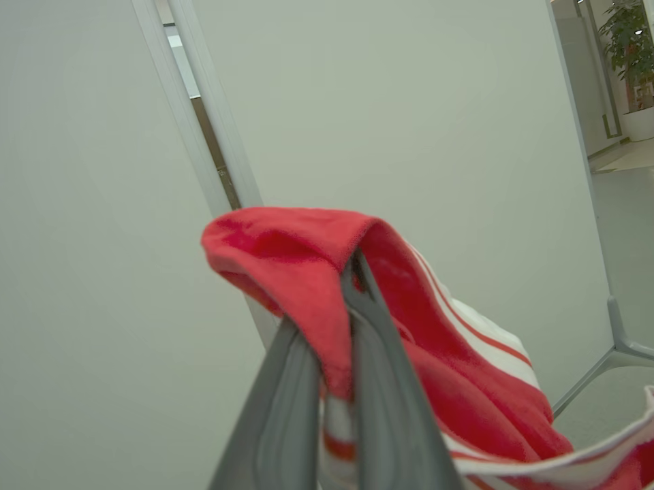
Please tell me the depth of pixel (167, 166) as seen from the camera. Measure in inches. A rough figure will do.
Approximately 20in
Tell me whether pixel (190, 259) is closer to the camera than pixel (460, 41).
Yes
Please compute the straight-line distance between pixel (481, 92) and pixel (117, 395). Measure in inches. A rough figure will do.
Approximately 37in
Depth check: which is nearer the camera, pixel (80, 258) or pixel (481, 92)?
Pixel (80, 258)
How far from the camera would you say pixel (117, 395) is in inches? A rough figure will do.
Approximately 19in
